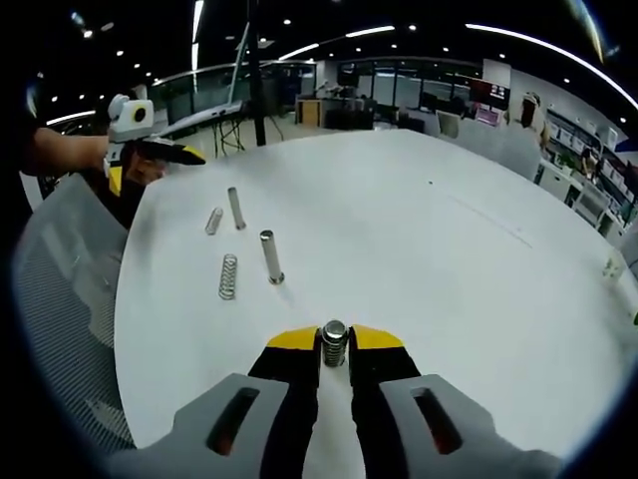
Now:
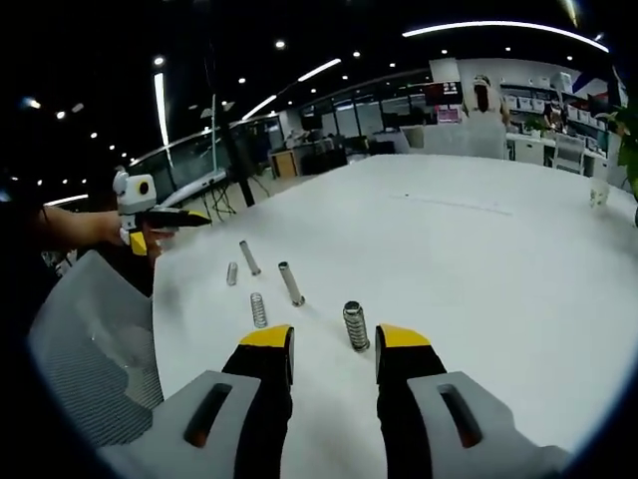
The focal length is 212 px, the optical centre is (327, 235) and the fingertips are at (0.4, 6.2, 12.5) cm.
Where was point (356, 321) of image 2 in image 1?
[337, 348]
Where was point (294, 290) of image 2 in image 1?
[274, 265]
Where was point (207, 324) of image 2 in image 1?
[172, 277]
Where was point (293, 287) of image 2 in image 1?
[273, 261]
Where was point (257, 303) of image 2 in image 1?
[230, 267]
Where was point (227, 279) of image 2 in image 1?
[207, 227]
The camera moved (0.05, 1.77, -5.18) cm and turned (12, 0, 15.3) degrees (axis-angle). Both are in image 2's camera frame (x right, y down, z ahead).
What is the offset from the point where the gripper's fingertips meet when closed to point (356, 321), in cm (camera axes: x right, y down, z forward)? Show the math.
In image 1: (337, 348)
Lens distortion: small
With the camera's turn undone = (337, 348) rotated by (-12, 0, -15.3) degrees = (379, 405)
Parallax in y = 405 - 321 = 84 px
Pixels from centre = 405 - 235 = 170 px
Depth = (focal length × move down - pixels from centre × move ahead) / parallax = (212 × 1.77 - 170 × (-5.18)) / 84 = (375.24 - (-880.6)) / 84 = 1255.84 / 84 = 15.0 cm
Right of the camera ≈ 2.2 cm
Down from the camera ≈ 6.6 cm
From the fingertips = (right, down, depth) - fingertips = (2.2, 6.6, 15.0) - (0.4, 6.2, 12.5) = (1.8, 0.4, 2.5) cm
Between the fingers? no
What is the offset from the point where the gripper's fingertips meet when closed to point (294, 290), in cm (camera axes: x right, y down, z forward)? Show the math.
In image 1: (274, 265)
Lens distortion: small
With the camera's turn undone = (274, 265) rotated by (-12, 0, -15.3) degrees = (287, 326)
Parallax in y = 326 - 290 = 36 px
Pixels from centre = 326 - 235 = 91 px
Depth = (focal length × move down - pixels from centre × move ahead) / parallax = (212 × 1.77 - 91 × (-5.18)) / 36 = (375.24 - (-471.38)) / 36 = 846.62 / 36 = 23.5 cm
Right of the camera ≈ -3.7 cm
Down from the camera ≈ 6.4 cm
From the fingertips = (right, down, depth) - fingertips = (-3.7, 6.4, 23.5) - (0.4, 6.2, 12.5) = (-4.1, 0.2, 11.0) cm
Between the fingers? no
